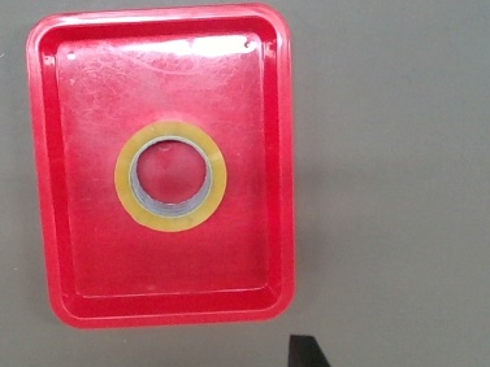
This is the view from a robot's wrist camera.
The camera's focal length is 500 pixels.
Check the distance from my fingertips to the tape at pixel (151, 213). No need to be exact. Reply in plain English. Straight-line range from the fingertips to the tape at pixel (151, 213): 34 cm.
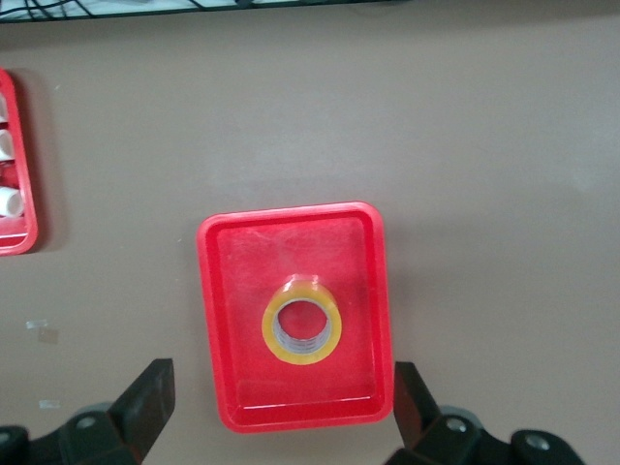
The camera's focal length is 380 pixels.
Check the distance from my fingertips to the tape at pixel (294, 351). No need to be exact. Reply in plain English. Straight-line range from the fingertips to the tape at pixel (294, 351): 38 cm.
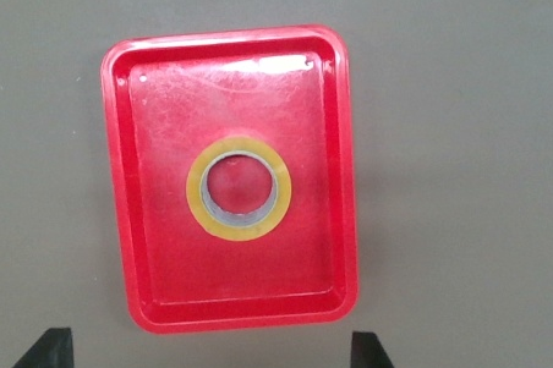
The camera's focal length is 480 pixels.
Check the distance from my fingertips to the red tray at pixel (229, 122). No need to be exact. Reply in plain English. Straight-line range from the fingertips to the red tray at pixel (229, 122): 39 cm.
